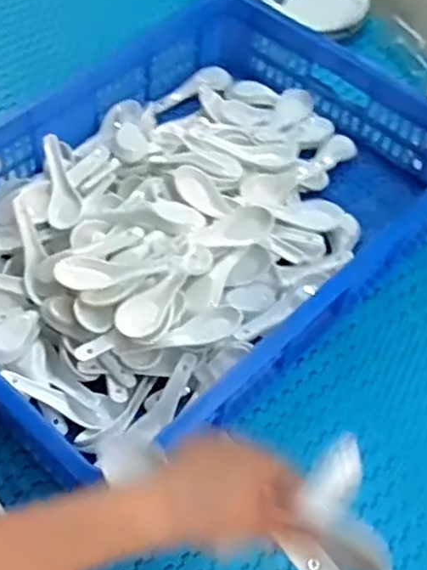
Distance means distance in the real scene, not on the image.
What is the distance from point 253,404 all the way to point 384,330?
0.576 feet

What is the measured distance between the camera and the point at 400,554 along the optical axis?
0.582 metres

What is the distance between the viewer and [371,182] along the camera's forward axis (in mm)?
867

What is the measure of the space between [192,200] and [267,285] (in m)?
0.119

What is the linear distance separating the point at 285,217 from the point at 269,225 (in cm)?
7.7

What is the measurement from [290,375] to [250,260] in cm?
12.7

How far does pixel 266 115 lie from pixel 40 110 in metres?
0.282

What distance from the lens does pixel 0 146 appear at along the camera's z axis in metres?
0.762

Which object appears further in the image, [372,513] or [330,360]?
[330,360]

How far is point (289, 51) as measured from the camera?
0.910 metres

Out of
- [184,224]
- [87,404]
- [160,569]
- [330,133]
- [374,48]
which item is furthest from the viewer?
[374,48]

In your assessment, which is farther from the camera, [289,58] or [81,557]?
[289,58]

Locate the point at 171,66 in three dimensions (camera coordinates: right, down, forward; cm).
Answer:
(-5.7, -28.2, 91.4)

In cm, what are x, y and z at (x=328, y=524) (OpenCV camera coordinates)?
(7.9, 16.3, 43.5)

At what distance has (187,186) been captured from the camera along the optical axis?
2.301 ft

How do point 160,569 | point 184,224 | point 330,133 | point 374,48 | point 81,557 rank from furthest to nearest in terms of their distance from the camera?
point 374,48
point 330,133
point 184,224
point 160,569
point 81,557

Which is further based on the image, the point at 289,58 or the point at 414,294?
the point at 289,58

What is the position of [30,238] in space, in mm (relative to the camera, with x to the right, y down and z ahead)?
(-192, -48, 686)

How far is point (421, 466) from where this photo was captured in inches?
25.02

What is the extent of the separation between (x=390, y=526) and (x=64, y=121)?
0.583 metres

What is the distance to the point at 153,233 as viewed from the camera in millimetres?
688

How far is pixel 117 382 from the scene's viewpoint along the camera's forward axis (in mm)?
621

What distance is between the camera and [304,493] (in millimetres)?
440
